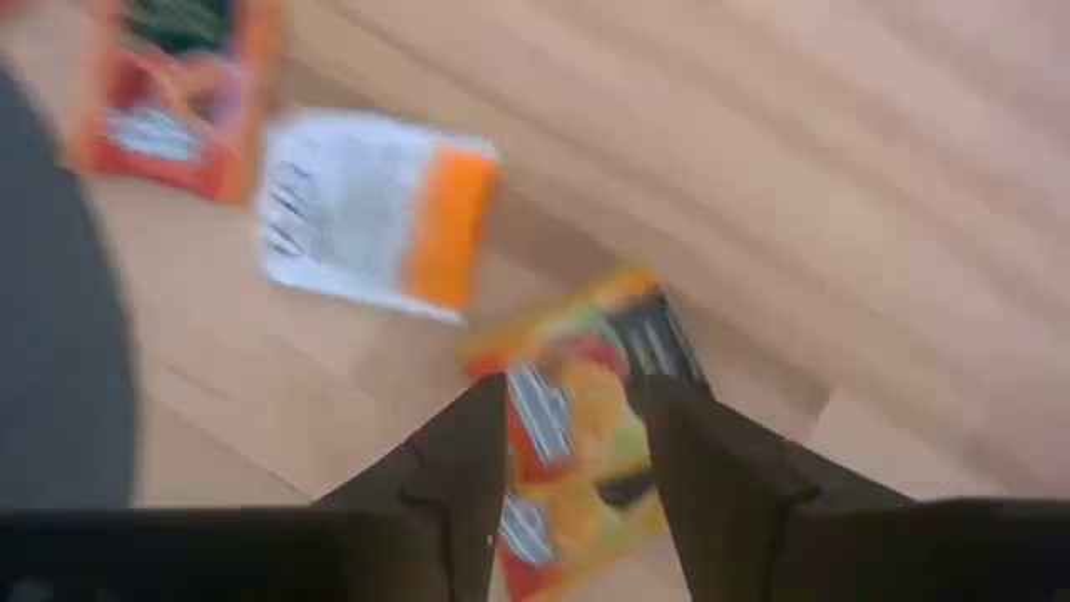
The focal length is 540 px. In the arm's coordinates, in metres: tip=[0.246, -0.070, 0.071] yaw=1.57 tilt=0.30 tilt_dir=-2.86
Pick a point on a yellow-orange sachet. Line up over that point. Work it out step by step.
Yellow-orange sachet: pixel (584, 417)
Going straight down, the gripper lands at: (580, 342)
Offset right in the picture ≈ 0.002 m
Offset up in the picture ≈ -0.025 m
Picture right, in the arm's axes = (cos(yaw), sin(yaw)) = (cos(1.57), sin(1.57)) = (0.001, 1.000)
Picture up, in the arm's axes = (-sin(yaw), cos(yaw)) = (-1.000, 0.001)
Move = offset right × picture right + offset up × picture up = 0.002 × (0.001, 1.000) + (-0.025) × (-1.000, 0.001) = (0.025, 0.002) m
Target = tip + move = (0.246, -0.070) + (0.025, 0.002) = (0.271, -0.068) m
Distance to move = √(0.025² + 0.002²) = 0.025 m
Lined up already (within 0.02 m)? 0.025 ≥ 0.02, so no
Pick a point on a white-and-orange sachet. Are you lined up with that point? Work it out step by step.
White-and-orange sachet: pixel (377, 211)
Going straight down, the gripper lands at: (580, 342)
Offset right in the picture ≈ -0.071 m
Offset up in the picture ≈ 0.046 m
Picture right, in the arm's axes = (cos(yaw), sin(yaw)) = (cos(1.57), sin(1.57)) = (0.001, 1.000)
Picture up, in the arm's axes = (-sin(yaw), cos(yaw)) = (-1.000, 0.001)
Move = offset right × picture right + offset up × picture up = -0.071 × (0.001, 1.000) + 0.046 × (-1.000, 0.001) = (-0.046, -0.071) m
Target = tip + move = (0.246, -0.070) + (-0.046, -0.071) = (0.200, -0.141) m
Distance to move = √((-0.046)² + (-0.071)²) = 0.085 m
Lined up (within 0.02 m)? 0.085 ≥ 0.02, so no
